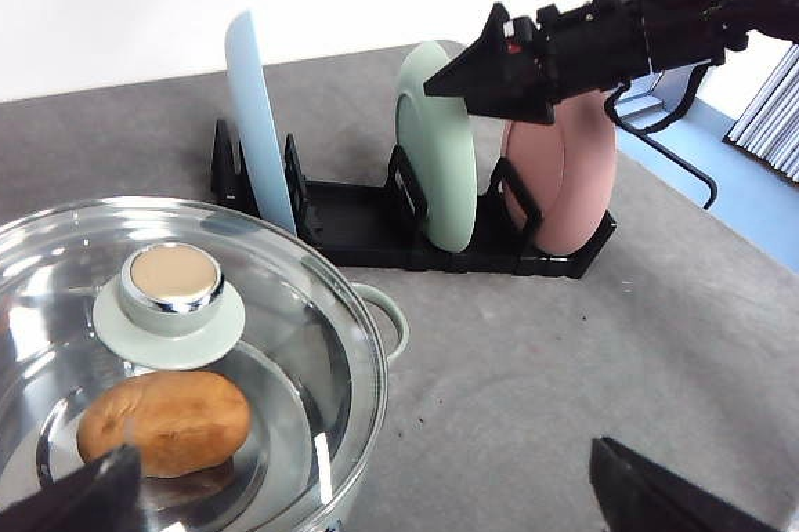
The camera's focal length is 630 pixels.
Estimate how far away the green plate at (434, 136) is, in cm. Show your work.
Real size ≈ 19.6 cm
Edges: (417, 45), (455, 252)
Size in pixels = √((455 - 417)² + (252 - 45)²) = 210 px
Depth = focal length × real size / size in pixels = 630 × 19.6 / 210 = 58.8 cm
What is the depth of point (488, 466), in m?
0.505
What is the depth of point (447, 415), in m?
0.531
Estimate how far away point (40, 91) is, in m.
0.697
